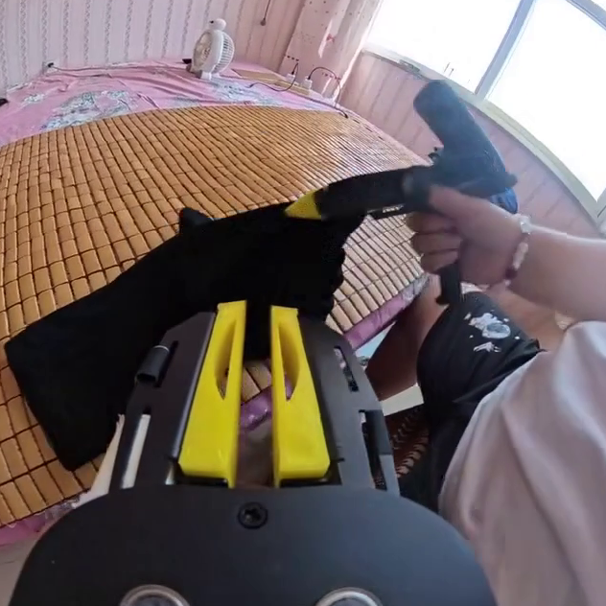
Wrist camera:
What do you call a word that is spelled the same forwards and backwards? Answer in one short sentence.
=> It is called a palindrome.
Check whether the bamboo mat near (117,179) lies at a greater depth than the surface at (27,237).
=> Yes
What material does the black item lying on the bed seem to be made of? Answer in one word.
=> Fabric
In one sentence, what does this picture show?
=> A person is using handheld grippers with yellow tips to handle a black piece of fabric on a bed in a pink-walled room.
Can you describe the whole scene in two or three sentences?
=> A bed with a tiled mat over pink bedding fills much of a room with pink striped walls and a bright window. A person on the right holds a black gripper tool with a yellow tip against a piece of black fabric lying on the bed. In the foreground are the two yellow jaws of another black gripper, and a small white fan stands at the far end of the bed.
